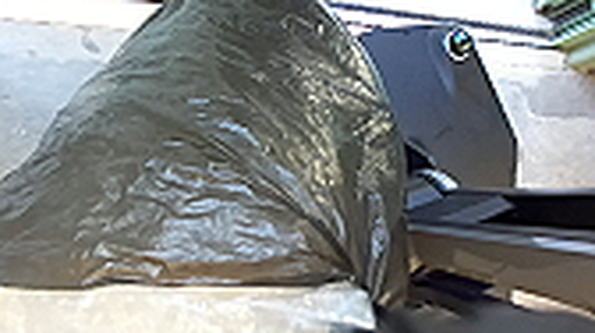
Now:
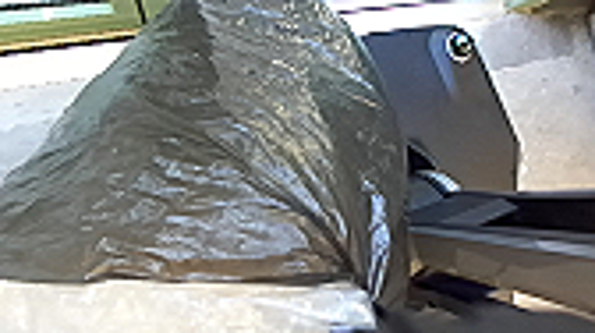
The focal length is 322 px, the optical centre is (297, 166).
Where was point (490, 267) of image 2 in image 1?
[489, 265]
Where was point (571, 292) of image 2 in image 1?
[573, 290]
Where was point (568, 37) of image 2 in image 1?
out of view
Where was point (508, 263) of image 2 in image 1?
[510, 258]
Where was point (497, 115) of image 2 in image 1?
on the gripper
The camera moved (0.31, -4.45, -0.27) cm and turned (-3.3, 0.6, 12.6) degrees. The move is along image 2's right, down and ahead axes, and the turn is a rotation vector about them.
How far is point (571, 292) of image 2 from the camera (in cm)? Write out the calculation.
In image 1: (573, 290)
Lens distortion: small
With the camera's turn undone = (573, 290) rotated by (3.3, -0.6, -12.6) degrees = (581, 208)
Shift in y = 208 - 292 = -84 px
Pixels from centre = 208 - 166 = 42 px
Depth = (focal length * move down - pixels from centre * move ahead) / shift = (322 * (-4.45) - 42 * (-0.27)) / (-84) = (-1432.9 - (-11.34)) / (-84) = -1421.56 / (-84) = 16.9 cm
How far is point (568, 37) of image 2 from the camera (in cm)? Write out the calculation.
In image 1: out of view, so can't triangulate
Depth by eye ≈ 107.5 cm
